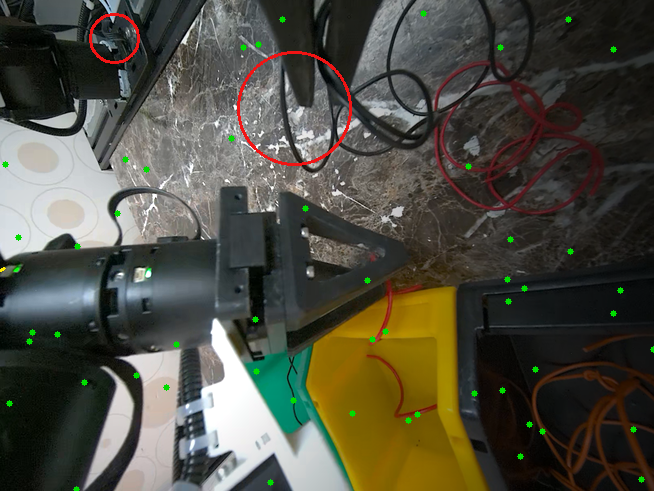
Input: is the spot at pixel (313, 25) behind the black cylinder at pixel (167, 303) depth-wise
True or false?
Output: false
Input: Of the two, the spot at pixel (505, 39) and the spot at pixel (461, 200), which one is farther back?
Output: spot at pixel (461, 200)
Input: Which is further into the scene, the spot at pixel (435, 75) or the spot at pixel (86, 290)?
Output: spot at pixel (435, 75)
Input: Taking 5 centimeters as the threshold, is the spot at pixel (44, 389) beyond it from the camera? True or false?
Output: true
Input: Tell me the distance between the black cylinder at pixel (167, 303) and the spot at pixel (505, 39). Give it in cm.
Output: 20.8
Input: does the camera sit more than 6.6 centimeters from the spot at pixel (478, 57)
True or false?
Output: true
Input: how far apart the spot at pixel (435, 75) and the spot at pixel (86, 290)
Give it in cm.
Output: 21.3
